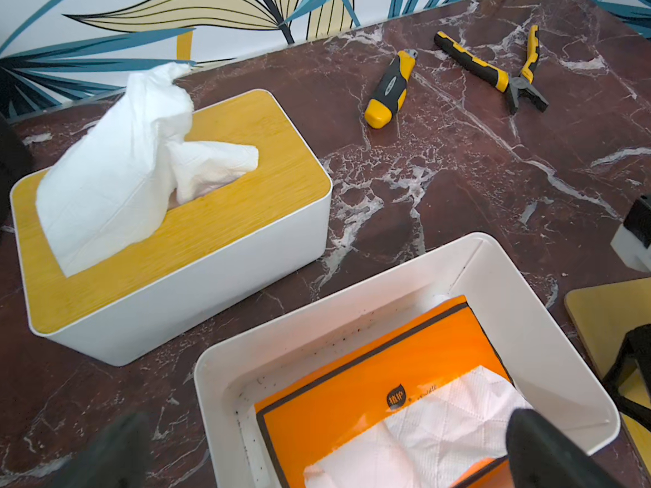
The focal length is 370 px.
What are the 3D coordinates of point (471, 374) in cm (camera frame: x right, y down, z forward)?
(8.9, 7.4, 23.4)

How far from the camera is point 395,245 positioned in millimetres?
368

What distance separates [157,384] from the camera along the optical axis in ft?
1.007

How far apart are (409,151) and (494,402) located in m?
0.272

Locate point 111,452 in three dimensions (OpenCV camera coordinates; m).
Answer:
(-0.045, 0.041, 0.083)

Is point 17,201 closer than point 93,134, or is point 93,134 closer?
point 93,134

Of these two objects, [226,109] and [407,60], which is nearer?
[226,109]

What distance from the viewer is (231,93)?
46.1cm

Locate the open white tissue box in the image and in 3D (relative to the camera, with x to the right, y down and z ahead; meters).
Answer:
[209,402], at (-0.068, 0.086, 0.228)

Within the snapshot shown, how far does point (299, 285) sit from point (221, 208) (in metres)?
0.110

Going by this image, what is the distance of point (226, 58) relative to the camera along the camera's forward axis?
0.518 meters

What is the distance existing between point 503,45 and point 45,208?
22.51 inches

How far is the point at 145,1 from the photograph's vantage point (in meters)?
0.424

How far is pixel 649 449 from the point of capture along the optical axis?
11.48 inches

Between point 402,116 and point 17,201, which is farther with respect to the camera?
point 402,116

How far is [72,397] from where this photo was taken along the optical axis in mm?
301

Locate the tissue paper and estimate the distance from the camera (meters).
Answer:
(376, 419), 0.221 meters

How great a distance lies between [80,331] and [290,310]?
157mm

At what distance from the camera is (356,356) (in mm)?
244
